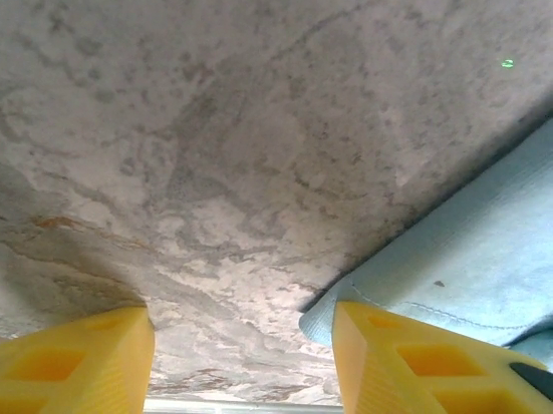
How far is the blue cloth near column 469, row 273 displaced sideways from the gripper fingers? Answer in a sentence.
With respect to the gripper tips, the lateral displacement of the blue cloth near column 469, row 273 is 5.1 cm right.
